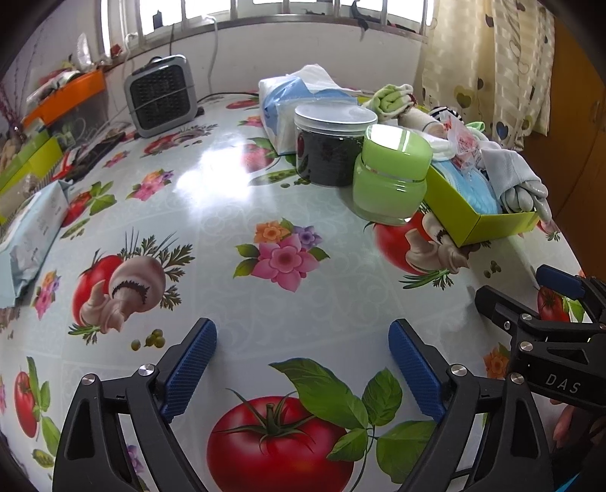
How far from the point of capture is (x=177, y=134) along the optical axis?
0.29 m

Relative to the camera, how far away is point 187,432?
0.265ft

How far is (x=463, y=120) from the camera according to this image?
1.669 feet

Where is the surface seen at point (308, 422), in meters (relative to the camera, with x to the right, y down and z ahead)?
(0.003, 0.076, 0.088)

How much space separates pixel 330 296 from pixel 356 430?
74 mm

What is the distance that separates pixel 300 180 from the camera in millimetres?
198

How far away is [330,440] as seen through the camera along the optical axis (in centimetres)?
8.2

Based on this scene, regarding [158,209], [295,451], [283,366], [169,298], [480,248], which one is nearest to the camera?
[295,451]

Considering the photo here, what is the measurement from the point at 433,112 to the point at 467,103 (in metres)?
0.46

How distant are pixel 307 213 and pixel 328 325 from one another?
0.282 feet

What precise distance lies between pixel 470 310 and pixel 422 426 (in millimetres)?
81

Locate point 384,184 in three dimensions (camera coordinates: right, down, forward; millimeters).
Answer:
(52, -46, 136)

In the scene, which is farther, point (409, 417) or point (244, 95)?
point (244, 95)

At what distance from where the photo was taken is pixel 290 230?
0.16 m

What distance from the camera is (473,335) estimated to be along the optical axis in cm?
11.0

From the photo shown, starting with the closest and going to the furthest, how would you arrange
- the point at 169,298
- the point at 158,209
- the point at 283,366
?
the point at 283,366 < the point at 169,298 < the point at 158,209

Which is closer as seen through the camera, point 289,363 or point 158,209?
point 289,363

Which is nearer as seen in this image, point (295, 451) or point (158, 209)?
point (295, 451)

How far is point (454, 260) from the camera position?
0.477ft

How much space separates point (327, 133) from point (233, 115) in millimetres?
262

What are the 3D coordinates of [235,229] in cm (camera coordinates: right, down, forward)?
(-4.7, -2.0, 16.1)

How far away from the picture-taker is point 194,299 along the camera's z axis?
127mm

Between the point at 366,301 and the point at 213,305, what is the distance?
8.7 centimetres
